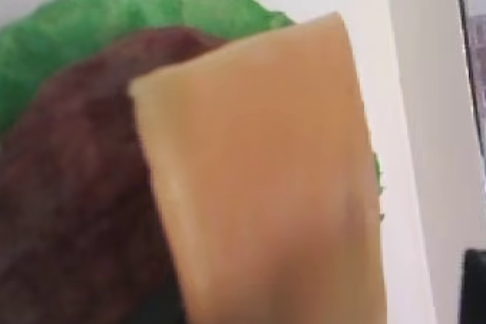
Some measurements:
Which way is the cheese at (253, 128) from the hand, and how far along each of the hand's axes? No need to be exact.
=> Left 15 millimetres, up 30 millimetres, back 5 millimetres
